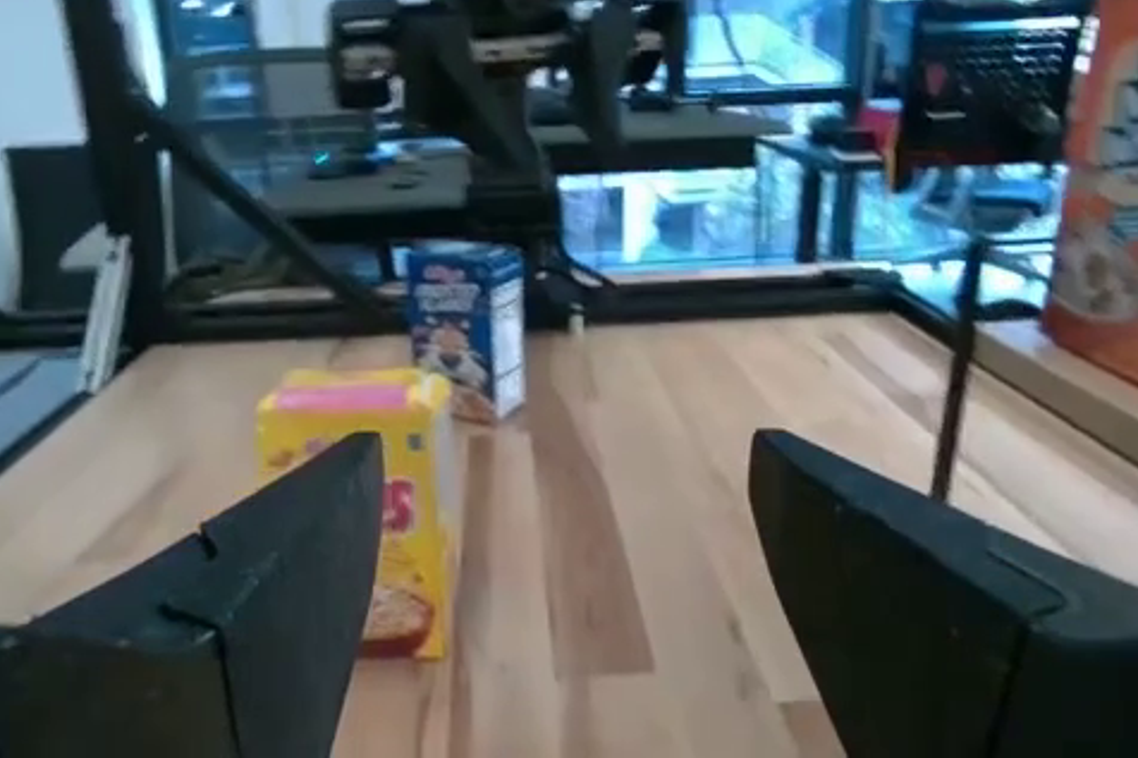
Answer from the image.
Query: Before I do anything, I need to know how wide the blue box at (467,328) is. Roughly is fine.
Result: 84 mm
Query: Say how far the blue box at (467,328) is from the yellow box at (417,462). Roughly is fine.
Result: 241 mm
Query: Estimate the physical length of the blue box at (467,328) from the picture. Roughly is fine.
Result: 127 mm
